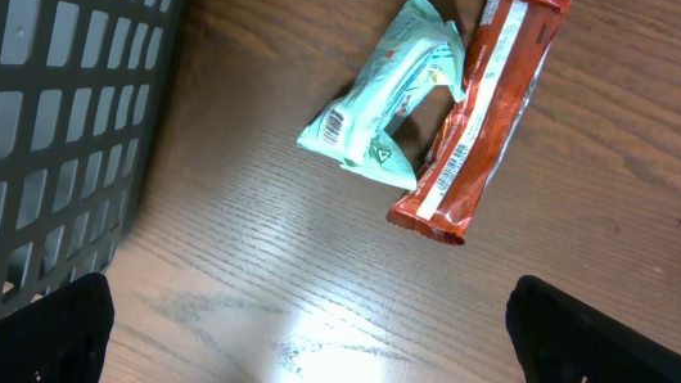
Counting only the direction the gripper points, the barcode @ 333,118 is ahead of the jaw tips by 17.3 cm.
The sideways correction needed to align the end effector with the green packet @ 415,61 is 6.3 cm to the right.
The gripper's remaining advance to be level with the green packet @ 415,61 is 16.7 cm.
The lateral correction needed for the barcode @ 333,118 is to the right.
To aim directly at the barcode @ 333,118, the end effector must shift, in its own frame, down.
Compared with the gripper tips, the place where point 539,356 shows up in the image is lower.
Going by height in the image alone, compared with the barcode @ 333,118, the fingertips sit lower.
